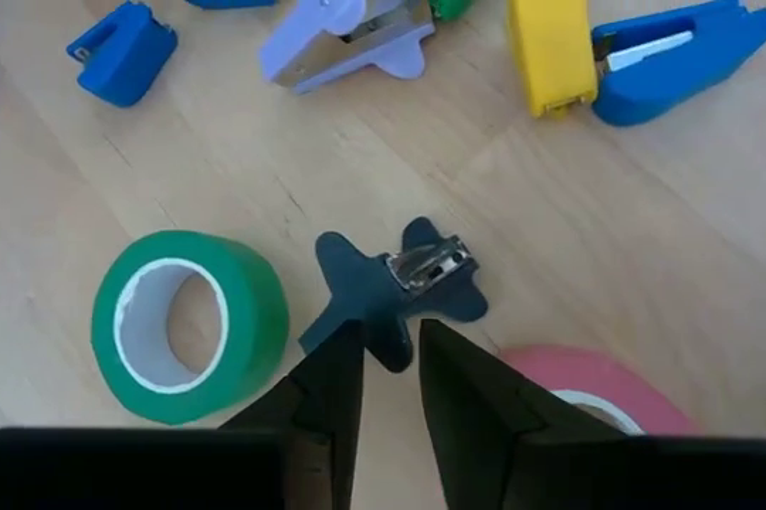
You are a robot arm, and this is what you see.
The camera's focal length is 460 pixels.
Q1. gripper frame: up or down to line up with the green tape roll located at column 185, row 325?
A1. Down

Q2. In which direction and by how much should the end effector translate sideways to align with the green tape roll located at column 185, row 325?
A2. Left by 7.0 cm

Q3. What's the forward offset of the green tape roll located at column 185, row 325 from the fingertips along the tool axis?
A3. 5.4 cm

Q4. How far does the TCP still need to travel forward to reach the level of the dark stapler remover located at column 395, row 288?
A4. 1.2 cm

